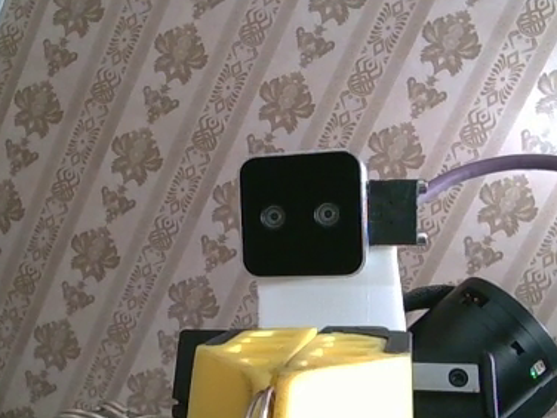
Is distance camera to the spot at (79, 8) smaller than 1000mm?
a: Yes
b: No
a

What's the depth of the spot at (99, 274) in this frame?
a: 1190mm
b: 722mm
b

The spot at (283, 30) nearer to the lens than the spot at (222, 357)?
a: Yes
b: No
b

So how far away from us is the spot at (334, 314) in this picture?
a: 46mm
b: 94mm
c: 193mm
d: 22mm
c

